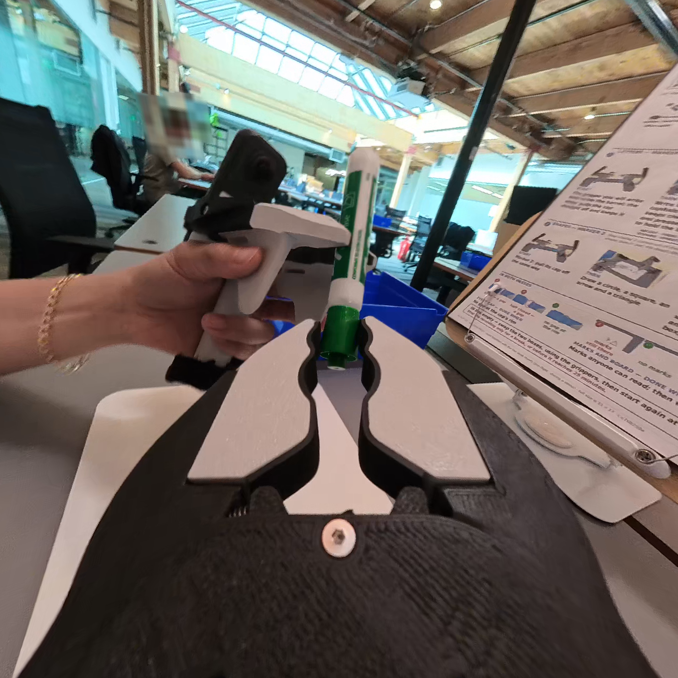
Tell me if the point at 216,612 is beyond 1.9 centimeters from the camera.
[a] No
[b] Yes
b
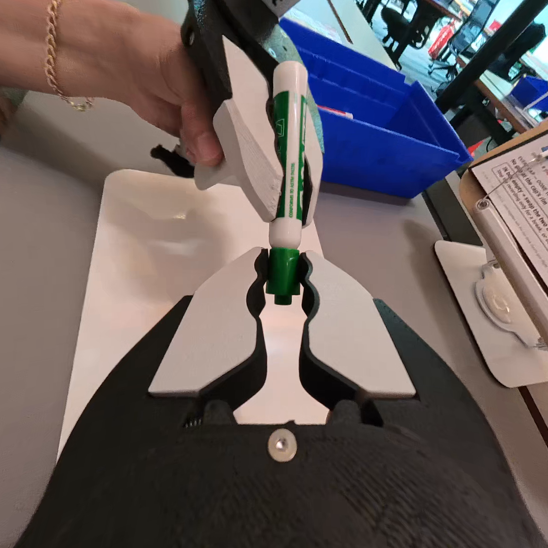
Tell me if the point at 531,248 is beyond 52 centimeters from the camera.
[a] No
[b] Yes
a
